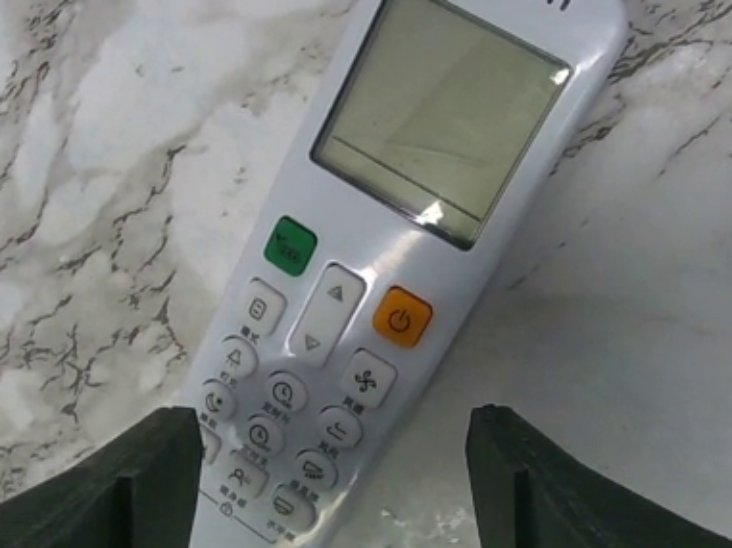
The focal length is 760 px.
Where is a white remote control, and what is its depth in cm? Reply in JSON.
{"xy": [481, 45], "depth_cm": 13.1}
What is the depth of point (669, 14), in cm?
13.9
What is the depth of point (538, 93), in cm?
12.9
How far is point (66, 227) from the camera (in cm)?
19.2
